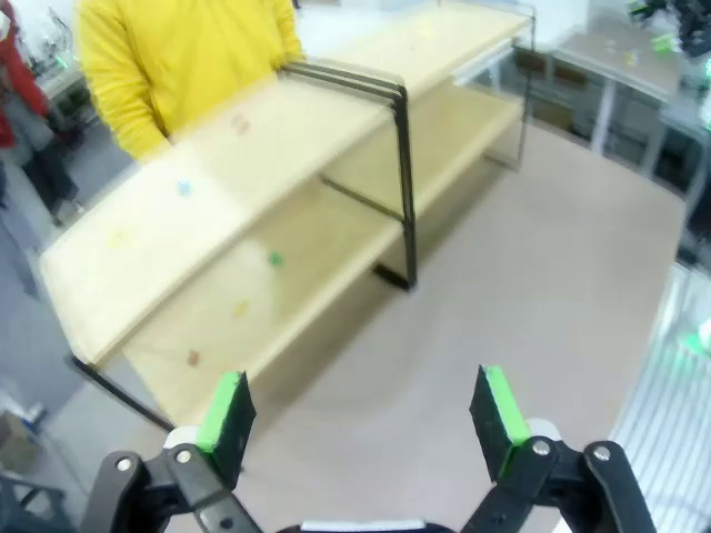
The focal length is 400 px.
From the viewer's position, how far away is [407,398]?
57.1 cm

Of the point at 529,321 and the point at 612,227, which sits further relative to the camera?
the point at 612,227

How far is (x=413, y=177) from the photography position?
617 millimetres

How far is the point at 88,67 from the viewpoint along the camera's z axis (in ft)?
1.913

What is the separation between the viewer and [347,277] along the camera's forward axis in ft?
1.697

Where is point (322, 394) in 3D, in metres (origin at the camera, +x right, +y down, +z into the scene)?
(-0.051, 0.186, 0.592)

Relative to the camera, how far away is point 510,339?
604mm

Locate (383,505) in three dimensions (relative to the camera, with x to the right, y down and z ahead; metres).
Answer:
(0.037, 0.314, 0.479)

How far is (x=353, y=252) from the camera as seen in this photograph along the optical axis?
21.28 inches

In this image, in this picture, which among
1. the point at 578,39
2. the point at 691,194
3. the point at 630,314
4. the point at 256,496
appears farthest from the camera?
the point at 578,39

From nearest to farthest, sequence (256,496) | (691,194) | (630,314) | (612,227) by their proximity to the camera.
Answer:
(256,496) → (630,314) → (612,227) → (691,194)

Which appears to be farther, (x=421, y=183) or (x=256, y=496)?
(x=421, y=183)

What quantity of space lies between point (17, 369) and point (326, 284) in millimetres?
2405

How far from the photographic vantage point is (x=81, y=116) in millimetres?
3458

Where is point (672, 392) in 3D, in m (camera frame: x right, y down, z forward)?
(0.642, 0.244, 0.612)

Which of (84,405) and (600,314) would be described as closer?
(600,314)

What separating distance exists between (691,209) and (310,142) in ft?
6.331

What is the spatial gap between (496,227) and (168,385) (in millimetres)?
627

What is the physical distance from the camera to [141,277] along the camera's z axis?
1.039 feet

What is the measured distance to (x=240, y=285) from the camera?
1.743ft

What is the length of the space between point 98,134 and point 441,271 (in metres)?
4.060

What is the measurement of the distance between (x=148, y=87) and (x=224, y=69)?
0.169 meters

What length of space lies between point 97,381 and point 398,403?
0.415 meters
